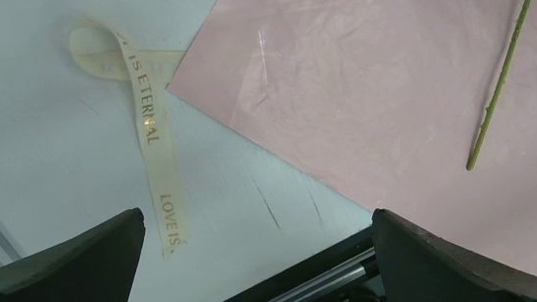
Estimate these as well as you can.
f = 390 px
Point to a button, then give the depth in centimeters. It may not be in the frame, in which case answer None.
None
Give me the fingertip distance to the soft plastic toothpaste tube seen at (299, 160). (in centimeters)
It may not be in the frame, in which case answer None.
None
At which pixel can you see a cream printed ribbon, and how far away, in centimeters? It may not be in the frame, in which case answer None.
(145, 113), 31.2 centimeters
